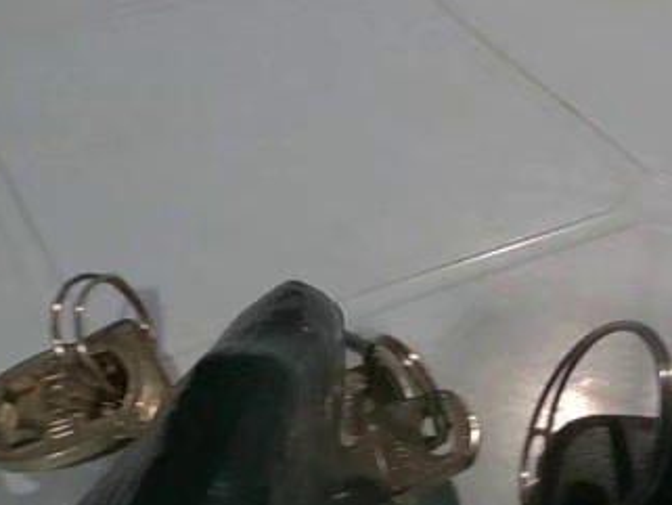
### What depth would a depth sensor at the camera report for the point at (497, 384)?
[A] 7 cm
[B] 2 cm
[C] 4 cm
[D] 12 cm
D

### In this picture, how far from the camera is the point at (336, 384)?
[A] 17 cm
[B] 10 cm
B

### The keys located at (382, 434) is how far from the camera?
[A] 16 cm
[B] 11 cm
B

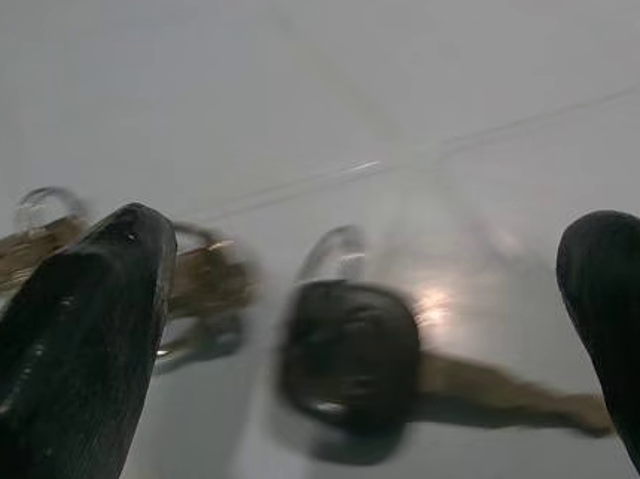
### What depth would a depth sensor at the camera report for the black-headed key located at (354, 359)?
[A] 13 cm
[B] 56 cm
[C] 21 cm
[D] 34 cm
A

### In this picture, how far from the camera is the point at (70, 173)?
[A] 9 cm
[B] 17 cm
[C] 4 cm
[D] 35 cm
B

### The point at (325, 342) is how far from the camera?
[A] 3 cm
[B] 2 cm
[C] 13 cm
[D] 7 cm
C

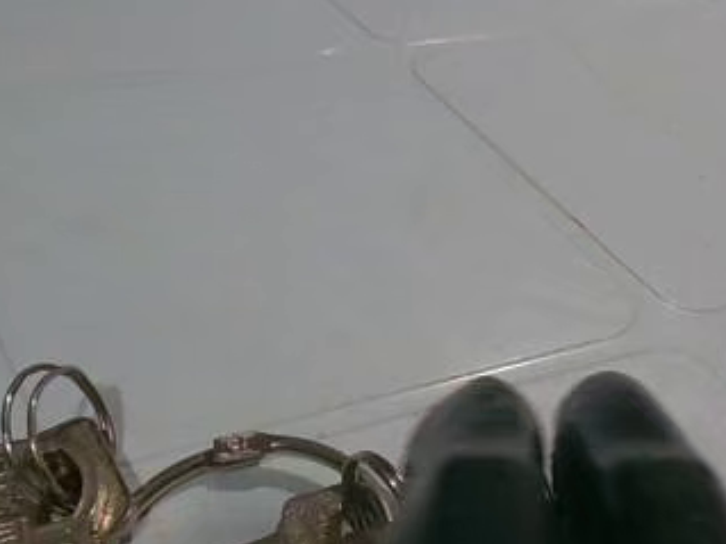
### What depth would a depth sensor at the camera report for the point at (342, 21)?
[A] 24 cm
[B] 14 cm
A

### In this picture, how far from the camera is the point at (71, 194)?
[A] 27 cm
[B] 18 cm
B

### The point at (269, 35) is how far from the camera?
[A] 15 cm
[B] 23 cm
B

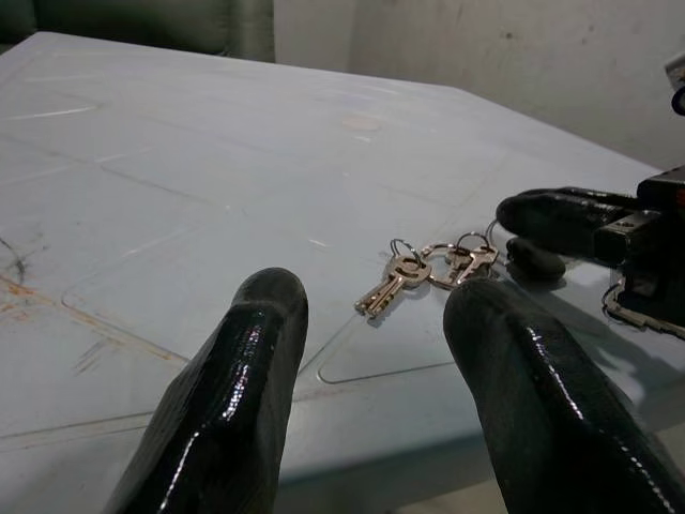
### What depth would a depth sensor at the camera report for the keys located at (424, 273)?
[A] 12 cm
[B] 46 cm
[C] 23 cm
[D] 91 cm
C

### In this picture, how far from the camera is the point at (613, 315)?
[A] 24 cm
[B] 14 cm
A

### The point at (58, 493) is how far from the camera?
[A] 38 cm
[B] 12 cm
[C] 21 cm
B

